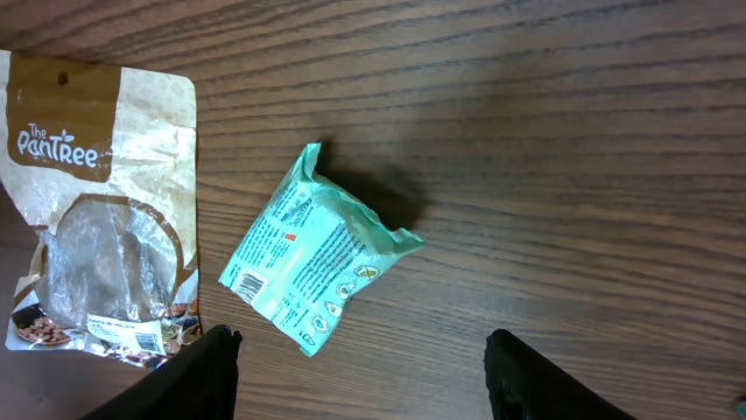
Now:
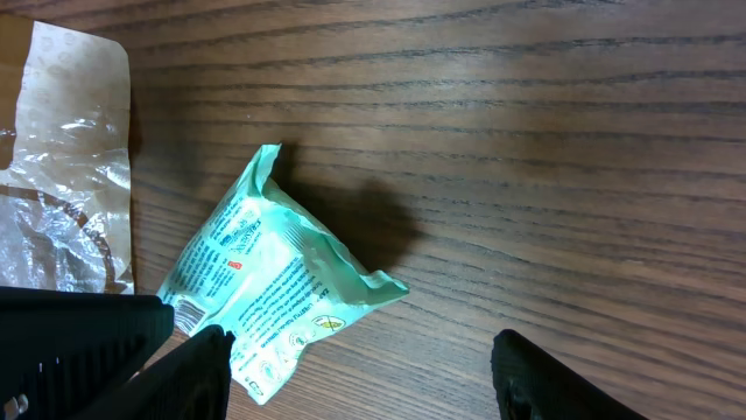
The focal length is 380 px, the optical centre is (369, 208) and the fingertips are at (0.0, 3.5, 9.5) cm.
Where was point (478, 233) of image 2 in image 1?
[472, 196]
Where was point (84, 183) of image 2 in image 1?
[162, 189]
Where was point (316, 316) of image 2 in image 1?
[357, 267]
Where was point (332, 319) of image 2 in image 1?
[369, 268]
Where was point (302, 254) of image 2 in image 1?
[344, 220]
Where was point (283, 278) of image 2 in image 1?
[329, 241]
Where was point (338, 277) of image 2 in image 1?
[372, 234]
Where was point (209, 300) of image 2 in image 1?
[267, 271]
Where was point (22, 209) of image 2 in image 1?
[116, 213]
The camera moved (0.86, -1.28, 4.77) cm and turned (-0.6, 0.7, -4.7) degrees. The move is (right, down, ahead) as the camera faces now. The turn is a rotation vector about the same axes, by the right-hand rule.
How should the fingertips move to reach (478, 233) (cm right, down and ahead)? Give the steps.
In image 1: (472, 196)
Lens distortion: small
Corrected for the turn = (472, 196) rotated by (0.6, -0.7, 4.7) degrees = (468, 200)
Shift in y = 200 − 233 = -33 px
Pixels from centre = 200 − 208 = -8 px
Depth = (focal length × move down − pixels from centre × move ahead) ÷ shift = (380 × (-1.28) − (-8) × 4.77) ÷ (-33) = (-486.4 − (-38.16)) ÷ (-33) = -448.24 ÷ (-33) = 13.6 cm
Right of the camera = (x − centre x) × depth ÷ focal length = (478 − 369) × 13.6 ÷ 380 = 3.9 cm
Down from the camera = (y − centre y) × depth ÷ focal length = (233 − 208) × 13.6 ÷ 380 = 0.9 cm
Offset = (right, down, depth) − fingertips = (3.9, 0.9, 13.6) − (0.0, 3.5, 9.5) = (3.9, -2.6, 4.1) cm
Between the fingers? no
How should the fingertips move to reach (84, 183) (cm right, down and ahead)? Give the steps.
In image 1: (162, 189)
Lens distortion: small
Corrected for the turn = (162, 189) rotated by (0.6, -0.7, 4.7) degrees = (158, 168)
Shift in x = 158 − 84 = 74 px
Pixels from centre = 158 − 369 = -211 px
Depth = (focal length × move right − pixels from centre × move ahead) ÷ shift = (380 × 0.86 − (-211) × 4.77) ÷ 74 = (326.8 − (-1006.47)) ÷ 74 = 1333.27 ÷ 74 = 18.0 cm
Right of the camera ≈ -13.7 cm
Down from the camera ≈ -1.2 cm
Offset = (right, down, depth) − fingertips = (-13.7, -1.2, 18.0) − (0.0, 3.5, 9.5) = (-13.7, -4.7, 8.5) cm
Between the fingers? no
